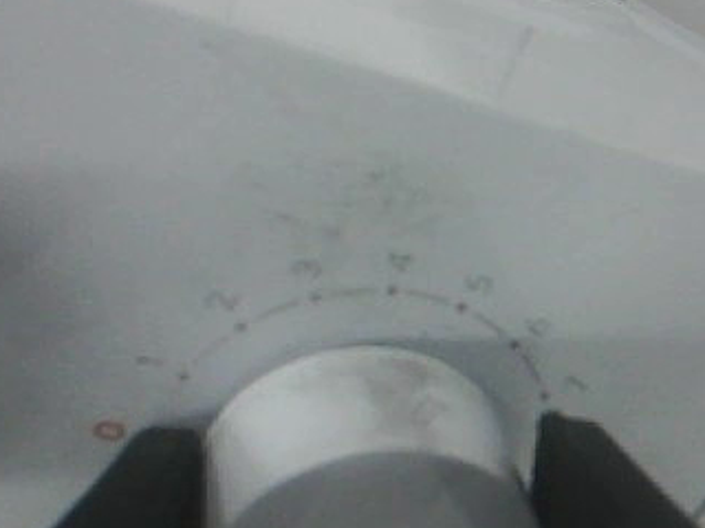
[request] Report the depth value at the spot at (x=452, y=298).
(A) 56.9 cm
(B) 12.1 cm
(C) 5.6 cm
(D) 26.2 cm
[reply] B
[request] Give the depth of the spot at (x=362, y=137) relative to the camera.
(A) 18.4 cm
(B) 11.1 cm
[reply] B
[request] Need depth of the spot at (x=71, y=45) from the camera.
(A) 7.1 cm
(B) 10.2 cm
(C) 21.1 cm
(D) 14.7 cm
[reply] B
